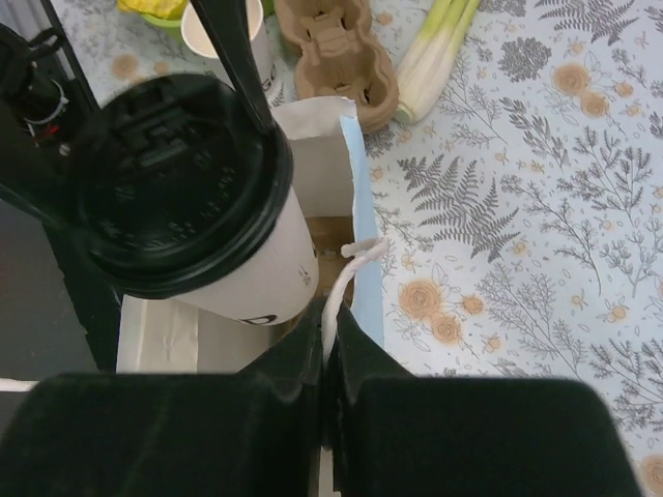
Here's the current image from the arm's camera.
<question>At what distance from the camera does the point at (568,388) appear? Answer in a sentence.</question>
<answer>The distance from the camera to the point at (568,388) comes out to 1.3 in.</answer>
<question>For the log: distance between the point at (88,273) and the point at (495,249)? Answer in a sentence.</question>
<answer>The estimated distance from the point at (495,249) to the point at (88,273) is 19.1 in.</answer>
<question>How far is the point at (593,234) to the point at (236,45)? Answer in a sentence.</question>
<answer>Taking depth into account, the point at (593,234) and the point at (236,45) are 17.5 in apart.</answer>
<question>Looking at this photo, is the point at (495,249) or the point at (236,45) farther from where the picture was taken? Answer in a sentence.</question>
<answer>In this photo, of the point at (495,249) and the point at (236,45), the more distant one is the point at (495,249).</answer>
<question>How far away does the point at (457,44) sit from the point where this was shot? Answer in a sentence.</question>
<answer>The camera is separated from the point at (457,44) by 18.6 in.</answer>
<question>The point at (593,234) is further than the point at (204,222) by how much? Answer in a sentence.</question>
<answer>Taking the point at (204,222) as the reference, the point at (593,234) is farther away by 12.0 in.</answer>
